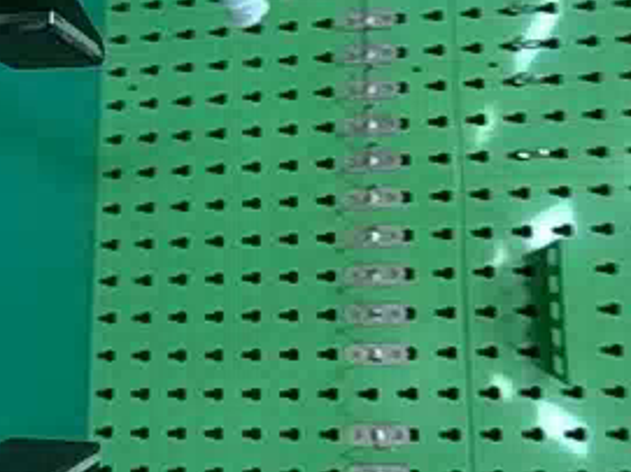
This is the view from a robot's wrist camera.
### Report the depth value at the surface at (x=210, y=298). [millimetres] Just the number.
671

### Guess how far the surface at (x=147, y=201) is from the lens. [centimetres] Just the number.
70.4

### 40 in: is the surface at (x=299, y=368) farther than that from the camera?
no

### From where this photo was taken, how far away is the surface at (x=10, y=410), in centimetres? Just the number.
56.8

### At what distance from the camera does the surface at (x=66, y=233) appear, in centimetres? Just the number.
66.4

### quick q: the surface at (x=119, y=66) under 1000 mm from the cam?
yes

